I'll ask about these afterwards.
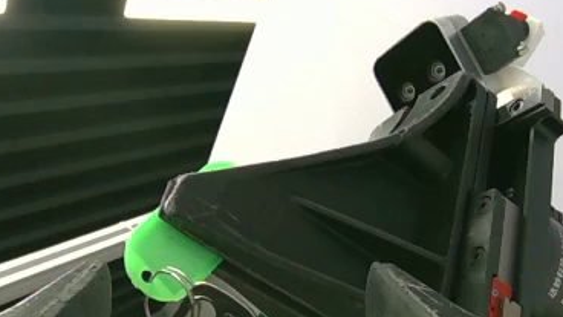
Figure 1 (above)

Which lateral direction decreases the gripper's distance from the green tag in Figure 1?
left
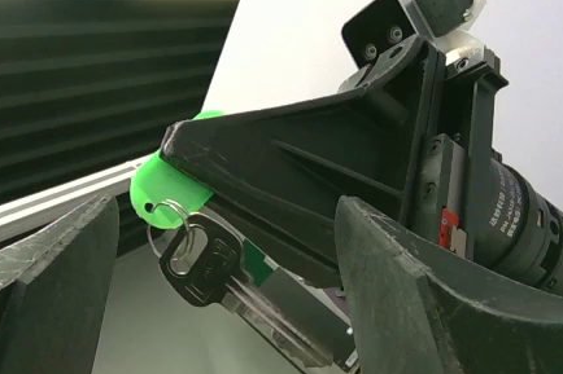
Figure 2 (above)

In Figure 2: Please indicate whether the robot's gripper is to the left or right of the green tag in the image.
right
